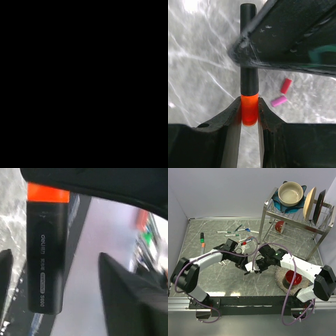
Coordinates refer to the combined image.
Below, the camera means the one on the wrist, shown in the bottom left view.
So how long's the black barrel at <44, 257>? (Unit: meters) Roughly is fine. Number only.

0.08

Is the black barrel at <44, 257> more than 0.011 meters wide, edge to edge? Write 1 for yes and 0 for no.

1

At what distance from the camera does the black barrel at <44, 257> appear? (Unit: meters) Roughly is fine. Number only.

0.14

